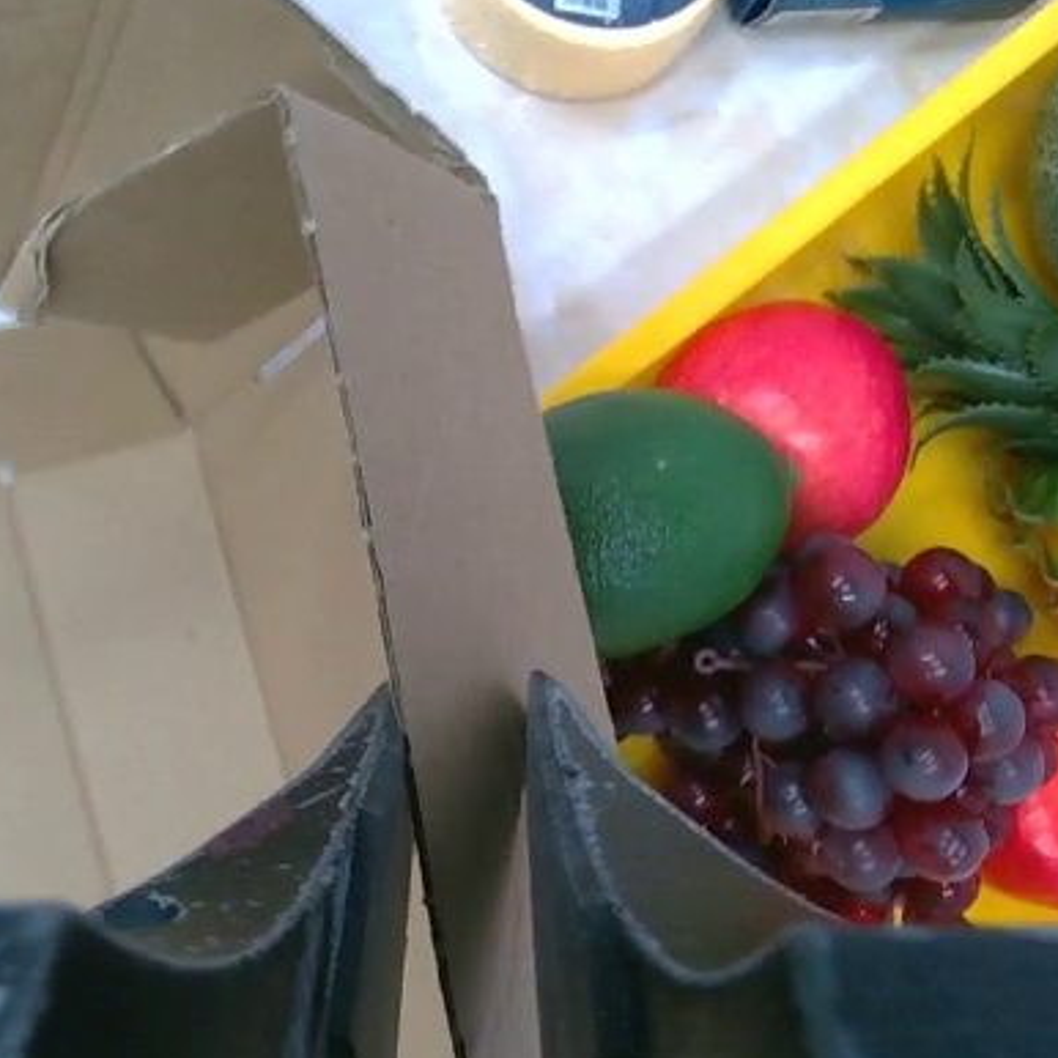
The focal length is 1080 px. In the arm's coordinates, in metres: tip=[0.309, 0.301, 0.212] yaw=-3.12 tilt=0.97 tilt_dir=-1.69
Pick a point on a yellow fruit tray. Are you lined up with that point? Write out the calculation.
Yellow fruit tray: pixel (856, 195)
Going straight down, the gripper lands at: (471, 702)
Offset right in the image ≈ 0.135 m
Offset up in the image ≈ 0.139 m
Image right, in the arm's axes = (cos(yaw), sin(yaw)) = (cos(-3.12), sin(-3.12)) = (-1.000, -0.022)
Image up, in the arm's axes = (-sin(yaw), cos(yaw)) = (0.022, -1.000)
Move = offset right × image right + offset up × image up = 0.135 × (-1.000, -0.022) + 0.139 × (0.022, -1.000) = (-0.132, -0.142) m
New position = tip + move = (0.309, 0.301) + (-0.132, -0.142) = (0.177, 0.159) m
Length of the move = √((-0.132)² + (-0.142)²) = 0.194 m
Lined up (within 0.02 m)? 0.194 ≥ 0.02, so no
